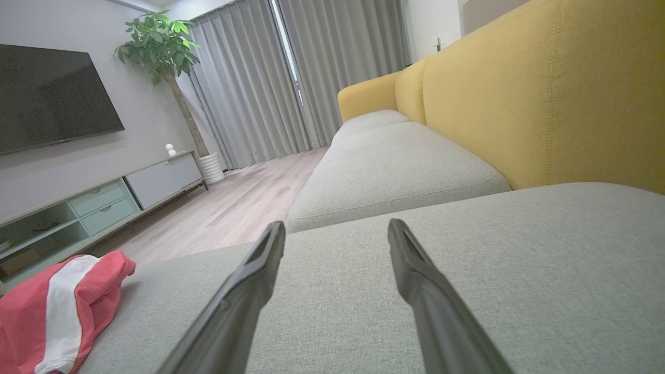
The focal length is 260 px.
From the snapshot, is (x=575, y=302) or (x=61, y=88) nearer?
(x=575, y=302)

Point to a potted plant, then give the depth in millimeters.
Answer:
(161, 47), 2613 millimeters

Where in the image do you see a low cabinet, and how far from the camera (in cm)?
[104, 197], 185.8 cm

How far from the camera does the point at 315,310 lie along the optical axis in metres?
0.267

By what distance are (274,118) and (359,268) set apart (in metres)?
3.651

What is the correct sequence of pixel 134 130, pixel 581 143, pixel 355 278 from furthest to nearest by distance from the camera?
pixel 134 130, pixel 581 143, pixel 355 278

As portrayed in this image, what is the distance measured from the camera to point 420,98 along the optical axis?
4.892 feet

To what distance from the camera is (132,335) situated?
0.311 metres

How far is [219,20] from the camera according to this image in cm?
318.1

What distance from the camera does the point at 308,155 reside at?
10.915 feet

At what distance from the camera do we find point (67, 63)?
193.7cm

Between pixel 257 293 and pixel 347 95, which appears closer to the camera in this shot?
pixel 257 293

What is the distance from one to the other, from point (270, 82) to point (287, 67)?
0.302 meters

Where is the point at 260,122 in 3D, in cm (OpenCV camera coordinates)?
(-104.2, -121.4, 364.4)

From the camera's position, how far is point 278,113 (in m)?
3.571

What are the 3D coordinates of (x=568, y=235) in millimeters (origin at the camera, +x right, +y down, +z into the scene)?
(264, 30, 280)

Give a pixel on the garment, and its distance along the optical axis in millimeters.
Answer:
[57, 312], 308 millimeters

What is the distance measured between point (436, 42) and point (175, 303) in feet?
7.799

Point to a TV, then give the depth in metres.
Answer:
[52, 99], 1.803 metres

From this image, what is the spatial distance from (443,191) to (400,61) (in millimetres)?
3170

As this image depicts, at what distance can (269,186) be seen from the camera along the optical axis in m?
2.382
